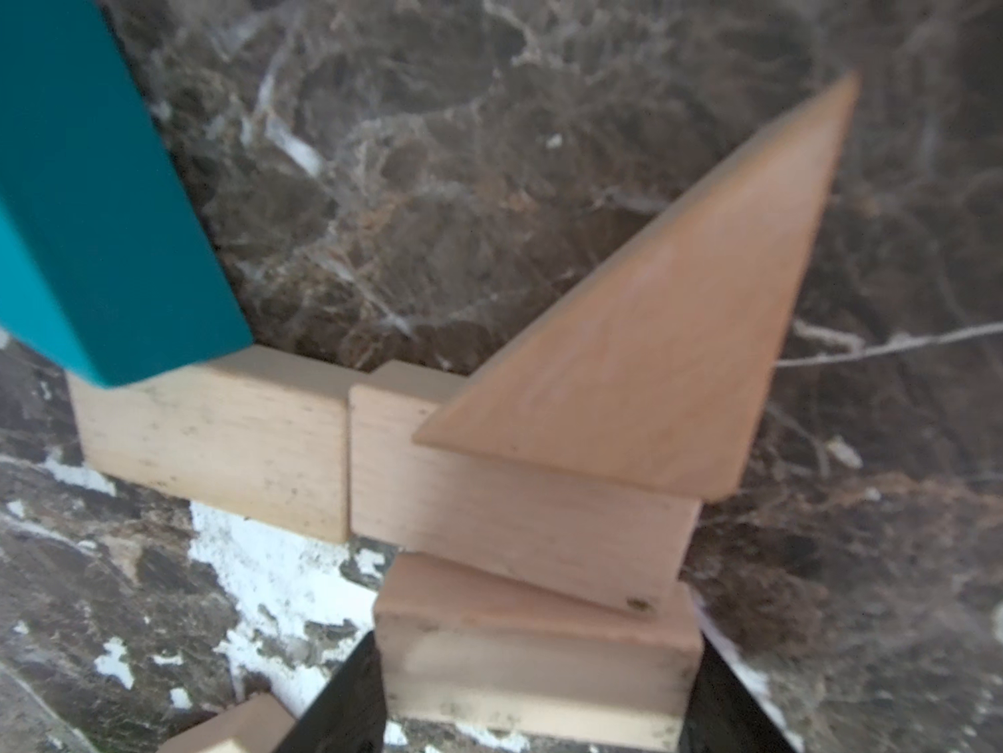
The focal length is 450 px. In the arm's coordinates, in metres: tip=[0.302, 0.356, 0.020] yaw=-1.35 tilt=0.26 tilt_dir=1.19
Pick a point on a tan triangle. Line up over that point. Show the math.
Tan triangle: pixel (641, 333)
Going straight down, the gripper lands at: (532, 656)
Gap right in the picture ≈ 0.017 m
Gap up in the picture ≈ 0.070 m
Picture right, in the arm's axes = (cos(yaw), sin(yaw)) = (cos(-1.35), sin(-1.35)) = (0.219, -0.976)
Picture up, in the arm's axes = (-sin(yaw), cos(yaw)) = (0.976, 0.219)
Move = gap right × picture right + gap up × picture up = 0.017 × (0.219, -0.976) + 0.070 × (0.976, 0.219) = (0.072, -0.001) m
Goal = tip + move = (0.302, 0.356) + (0.072, -0.001) = (0.374, 0.355) m
Length of the move = √(0.072² + (-0.001)²) = 0.072 m
Already lined up (within 0.02 m)? 0.072 ≥ 0.02, so no
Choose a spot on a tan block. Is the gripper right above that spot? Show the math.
Tan block: pixel (539, 684)
Going straight down, the gripper lands at: (532, 656)
Gap right in the picture ≈ 0.003 m
Gap up in the picture ≈ 0.005 m (measured in the arm's xy plane; from this camera angle, the point appears below the landing spot)
Picture right, in the arm's axes = (cos(yaw), sin(yaw)) = (cos(-1.35), sin(-1.35)) = (0.219, -0.976)
Picture up, in the arm's axes = (-sin(yaw), cos(yaw)) = (0.976, 0.219)
Move = gap right × picture right + gap up × picture up = 0.003 × (0.219, -0.976) + 0.005 × (0.976, 0.219) = (0.006, -0.002) m
Goal = tip + move = (0.302, 0.356) + (0.006, -0.002) = (0.308, 0.354) m
Length of the move = √(0.006² + (-0.002)²) = 0.006 m
Lined up (within 0.02 m)? 0.006 < 0.02, so yes
